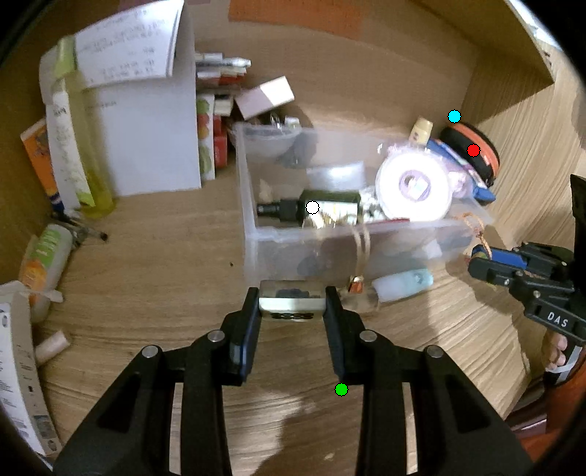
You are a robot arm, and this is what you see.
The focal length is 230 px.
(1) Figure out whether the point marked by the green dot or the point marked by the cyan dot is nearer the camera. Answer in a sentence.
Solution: Pretty sure it's the point marked by the green dot.
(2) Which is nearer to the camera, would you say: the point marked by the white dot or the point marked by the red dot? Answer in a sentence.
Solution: The closer one is the point marked by the white dot.
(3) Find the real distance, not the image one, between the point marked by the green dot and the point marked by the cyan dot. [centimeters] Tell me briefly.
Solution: Best guess: 59.2 cm.
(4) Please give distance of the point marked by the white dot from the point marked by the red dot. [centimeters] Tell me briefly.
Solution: Around 39.2 cm.
